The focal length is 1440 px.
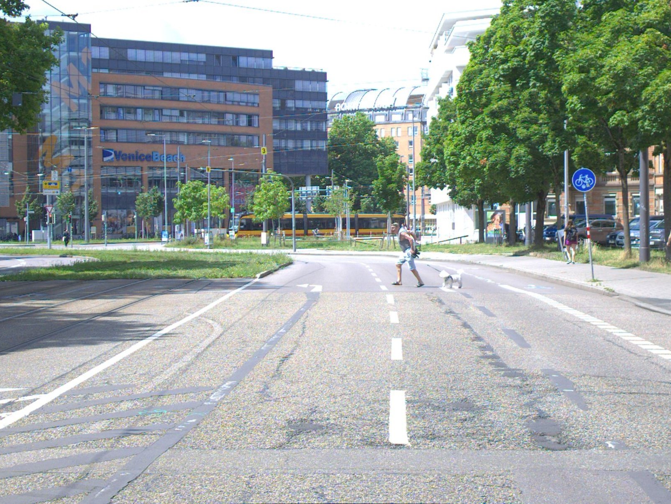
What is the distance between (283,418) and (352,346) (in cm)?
670

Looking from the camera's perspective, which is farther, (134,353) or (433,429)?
(134,353)

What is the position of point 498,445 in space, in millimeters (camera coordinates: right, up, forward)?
(1206, -1414, 10602)

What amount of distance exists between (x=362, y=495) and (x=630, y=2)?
3540 centimetres

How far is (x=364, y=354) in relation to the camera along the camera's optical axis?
684 inches

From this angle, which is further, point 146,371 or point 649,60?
point 649,60

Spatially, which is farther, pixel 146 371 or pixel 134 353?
pixel 134 353

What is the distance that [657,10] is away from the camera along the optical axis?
39.4 m

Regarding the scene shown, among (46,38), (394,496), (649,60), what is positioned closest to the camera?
(394,496)

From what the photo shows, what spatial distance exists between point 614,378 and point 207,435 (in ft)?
18.6

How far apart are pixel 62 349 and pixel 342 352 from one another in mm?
3593

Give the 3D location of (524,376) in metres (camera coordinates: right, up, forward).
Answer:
(1.99, -1.29, 15.08)

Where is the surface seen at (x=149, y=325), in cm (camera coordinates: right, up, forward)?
(-291, -114, 2255)

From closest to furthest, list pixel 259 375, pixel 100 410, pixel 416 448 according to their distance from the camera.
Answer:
1. pixel 416 448
2. pixel 100 410
3. pixel 259 375

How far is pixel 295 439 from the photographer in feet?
34.9

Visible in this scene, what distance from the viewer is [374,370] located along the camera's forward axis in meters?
15.5

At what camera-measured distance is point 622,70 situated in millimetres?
35051

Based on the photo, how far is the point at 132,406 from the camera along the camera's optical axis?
12433mm

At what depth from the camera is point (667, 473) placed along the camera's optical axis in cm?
930

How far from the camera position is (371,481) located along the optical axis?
896cm

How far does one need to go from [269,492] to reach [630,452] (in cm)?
299

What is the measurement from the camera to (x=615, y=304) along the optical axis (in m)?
29.7

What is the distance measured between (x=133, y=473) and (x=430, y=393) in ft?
15.7
